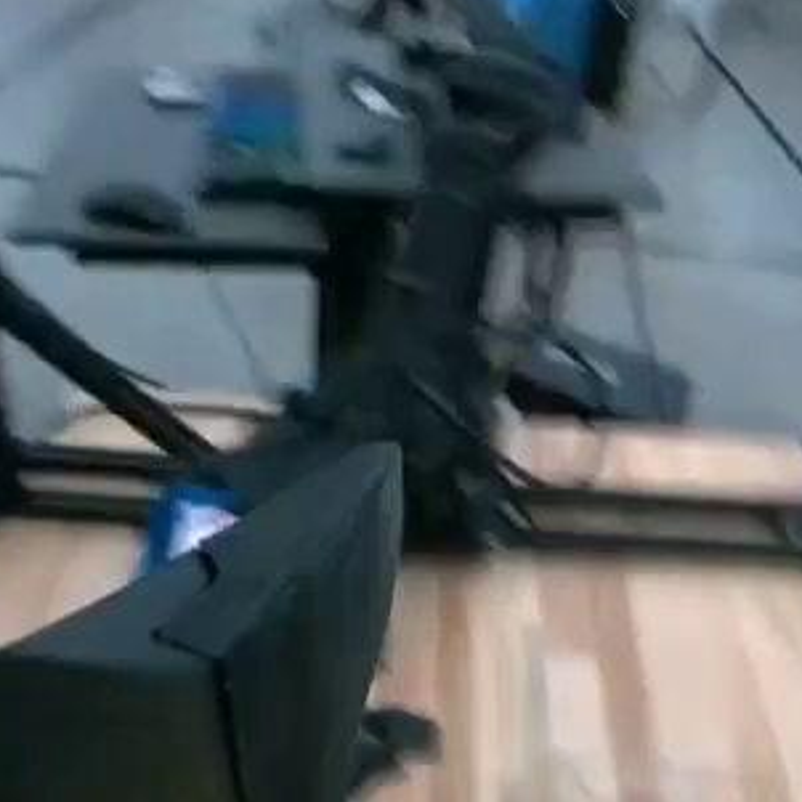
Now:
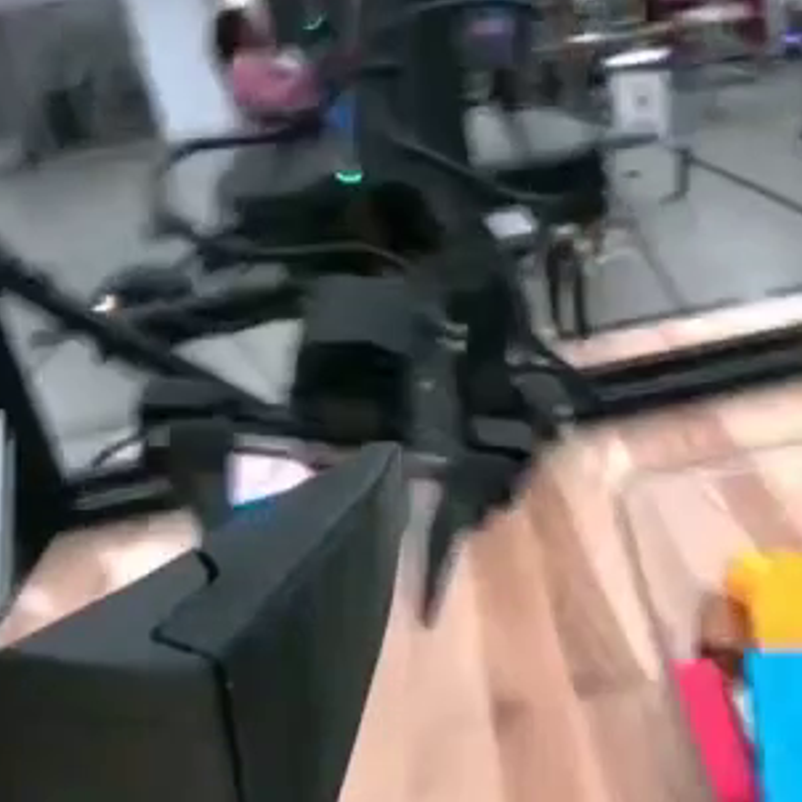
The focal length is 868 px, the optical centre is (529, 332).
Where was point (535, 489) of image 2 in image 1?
[448, 624]
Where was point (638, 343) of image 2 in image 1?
[586, 455]
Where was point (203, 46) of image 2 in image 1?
out of view
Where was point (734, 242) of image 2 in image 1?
[728, 182]
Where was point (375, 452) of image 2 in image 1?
on the gripper
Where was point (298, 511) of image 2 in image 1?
on the gripper
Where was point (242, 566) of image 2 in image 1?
on the gripper
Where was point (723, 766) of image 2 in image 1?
out of view
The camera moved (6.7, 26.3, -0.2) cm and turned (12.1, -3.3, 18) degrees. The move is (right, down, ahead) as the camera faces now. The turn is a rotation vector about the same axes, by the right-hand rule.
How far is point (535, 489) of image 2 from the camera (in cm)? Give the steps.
In image 1: (448, 624)
Lens distortion: small
Without the rotation = (448, 624) rotated by (-12.1, 3.3, -18) degrees = (626, 848)
Shift in y = 848 - 489 = 359 px
Pixels from centre = 848 - 332 = 516 px
Depth = (focal length * move down - pixels from centre * move ahead) / shift = (868 * 26.3 - 516 * (-0.2)) / 359 = (22828.4 - (-103.2)) / 359 = 22931.6 / 359 = 63.9 cm
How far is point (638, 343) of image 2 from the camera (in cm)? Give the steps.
In image 1: (586, 455)
Lens distortion: small
Without the rotation = (586, 455) rotated by (-12.1, 3.3, -18) degrees = (707, 615)
Shift in y = 615 - 343 = 272 px
Pixels from centre = 615 - 332 = 283 px
Depth = (focal length * move down - pixels from centre * move ahead) / shift = (868 * 26.3 - 283 * (-0.2)) / 272 = (22828.4 - (-56.6)) / 272 = 22885 / 272 = 84.1 cm
